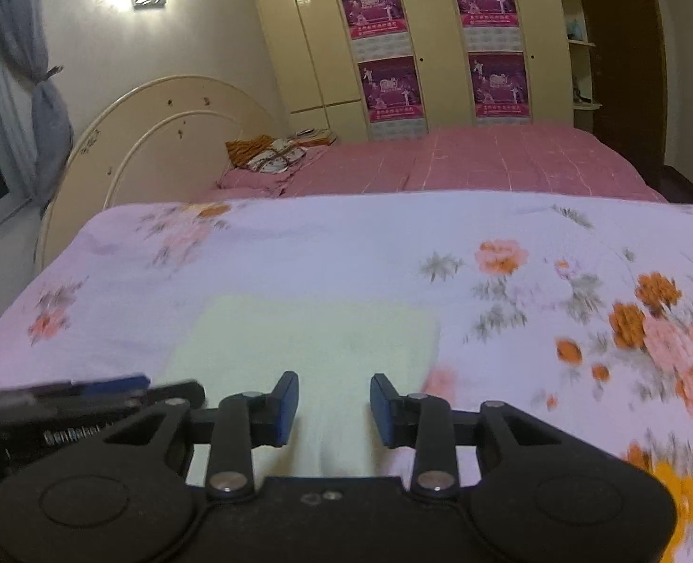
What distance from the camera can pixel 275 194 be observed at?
149.6 cm

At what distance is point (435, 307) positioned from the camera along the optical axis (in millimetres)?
292

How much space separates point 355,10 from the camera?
1856 millimetres

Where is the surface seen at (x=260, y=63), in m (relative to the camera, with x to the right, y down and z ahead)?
(-0.582, -1.535, 2.069)

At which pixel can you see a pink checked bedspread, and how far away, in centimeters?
(484, 161), 126.0 centimeters

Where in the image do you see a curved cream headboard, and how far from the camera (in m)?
[163, 133], 1.293 m

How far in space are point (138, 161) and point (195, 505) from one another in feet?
4.874

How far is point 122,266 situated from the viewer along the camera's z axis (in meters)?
0.457

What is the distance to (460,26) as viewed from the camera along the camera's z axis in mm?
1769

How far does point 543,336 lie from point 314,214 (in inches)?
13.14

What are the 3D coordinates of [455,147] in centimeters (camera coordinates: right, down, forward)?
(49.4, -61.3, 146.4)

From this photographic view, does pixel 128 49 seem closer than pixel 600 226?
No

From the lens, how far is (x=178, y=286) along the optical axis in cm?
39.4

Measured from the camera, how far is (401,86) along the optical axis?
2.143 m

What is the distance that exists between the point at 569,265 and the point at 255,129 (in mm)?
2069

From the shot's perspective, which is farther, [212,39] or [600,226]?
[212,39]

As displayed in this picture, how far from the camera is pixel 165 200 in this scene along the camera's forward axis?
133.6cm

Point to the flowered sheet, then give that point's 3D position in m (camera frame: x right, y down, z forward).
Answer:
(484, 242), at (0.147, -0.043, 0.352)

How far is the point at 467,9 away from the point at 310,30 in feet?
3.575

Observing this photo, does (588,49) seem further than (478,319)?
Yes
